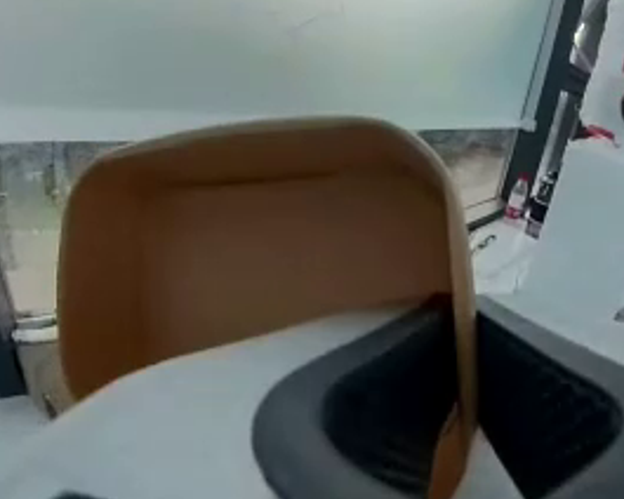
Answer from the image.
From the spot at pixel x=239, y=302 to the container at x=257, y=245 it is 2.9 centimeters.
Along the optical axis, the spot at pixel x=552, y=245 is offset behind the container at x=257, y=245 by 67.9 centimeters.
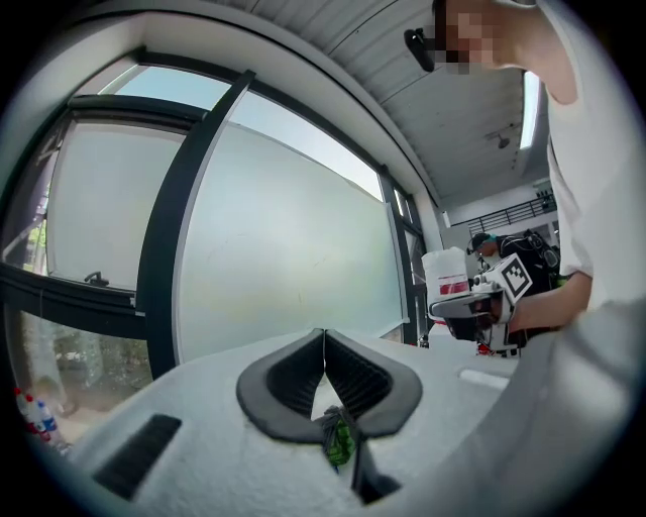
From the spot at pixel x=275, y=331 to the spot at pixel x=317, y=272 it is 35.9 centimeters.
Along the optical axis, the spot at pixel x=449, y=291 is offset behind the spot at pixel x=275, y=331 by 12.3 centimeters.
